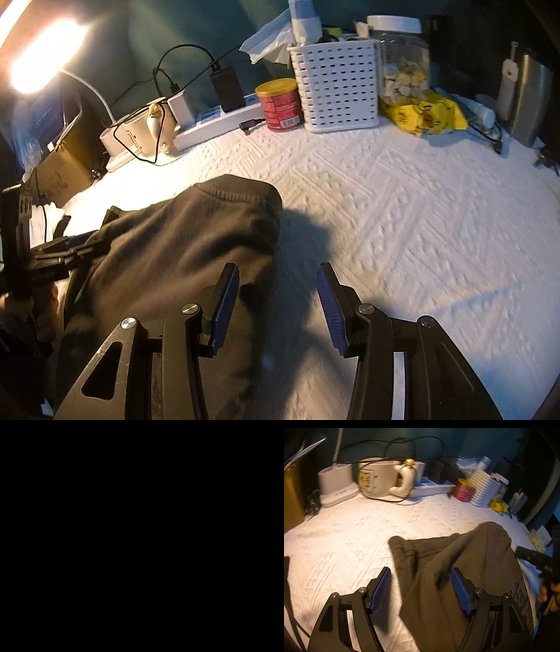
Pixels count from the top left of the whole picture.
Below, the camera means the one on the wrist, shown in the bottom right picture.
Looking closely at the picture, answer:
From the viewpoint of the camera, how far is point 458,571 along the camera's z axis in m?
0.099

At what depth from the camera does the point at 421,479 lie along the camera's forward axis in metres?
0.260

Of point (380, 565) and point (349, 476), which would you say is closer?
point (380, 565)

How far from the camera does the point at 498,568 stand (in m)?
0.145

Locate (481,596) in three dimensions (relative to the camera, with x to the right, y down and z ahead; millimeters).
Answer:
(45, 41, 63)

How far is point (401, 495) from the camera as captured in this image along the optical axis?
0.213 meters

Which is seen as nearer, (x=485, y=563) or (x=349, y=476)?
(x=485, y=563)

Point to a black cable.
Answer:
[391,501]

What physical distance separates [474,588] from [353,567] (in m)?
0.135

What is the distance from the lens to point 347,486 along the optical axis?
0.626ft

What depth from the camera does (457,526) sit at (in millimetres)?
212

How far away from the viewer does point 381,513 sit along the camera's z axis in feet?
0.588

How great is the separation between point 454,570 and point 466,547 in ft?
0.189

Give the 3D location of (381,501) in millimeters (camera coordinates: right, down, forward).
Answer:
(-84, -86, 202)

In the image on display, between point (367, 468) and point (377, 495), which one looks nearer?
point (367, 468)

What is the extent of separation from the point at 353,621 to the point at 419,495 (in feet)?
0.890

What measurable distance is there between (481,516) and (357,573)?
334mm

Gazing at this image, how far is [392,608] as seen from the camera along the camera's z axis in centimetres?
9.7
